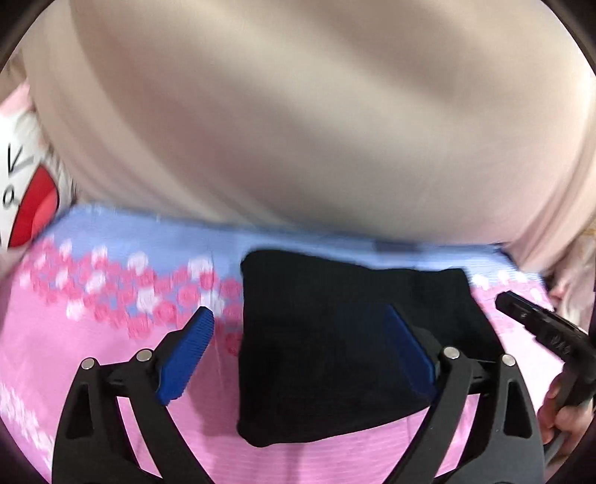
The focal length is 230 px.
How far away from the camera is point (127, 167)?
239mm

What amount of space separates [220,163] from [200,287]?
0.516ft

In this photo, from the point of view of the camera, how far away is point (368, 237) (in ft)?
1.06

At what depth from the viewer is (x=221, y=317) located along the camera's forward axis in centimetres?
24.7

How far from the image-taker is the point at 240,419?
0.529 feet

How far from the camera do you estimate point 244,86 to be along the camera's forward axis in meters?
0.14

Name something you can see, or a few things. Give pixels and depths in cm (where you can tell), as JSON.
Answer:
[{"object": "pink bedspread", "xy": [68, 338]}, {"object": "folded black pants", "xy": [335, 357]}, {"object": "beige curtain", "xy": [298, 112], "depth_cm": 15.4}]

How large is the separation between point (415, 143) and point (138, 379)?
234 mm

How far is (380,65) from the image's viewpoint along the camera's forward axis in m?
0.12

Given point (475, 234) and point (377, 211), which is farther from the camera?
point (475, 234)

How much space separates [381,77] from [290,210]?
0.19 m

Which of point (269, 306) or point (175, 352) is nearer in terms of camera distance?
point (175, 352)

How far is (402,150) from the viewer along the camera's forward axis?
0.17 m

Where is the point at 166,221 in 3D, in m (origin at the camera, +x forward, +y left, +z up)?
(0.338, 0.217, 0.035)

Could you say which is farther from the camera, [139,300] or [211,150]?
[139,300]

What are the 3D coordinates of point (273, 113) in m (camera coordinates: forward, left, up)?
(0.156, 0.018, 0.099)

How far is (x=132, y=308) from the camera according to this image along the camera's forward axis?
0.23 meters

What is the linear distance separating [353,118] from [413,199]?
0.12 metres
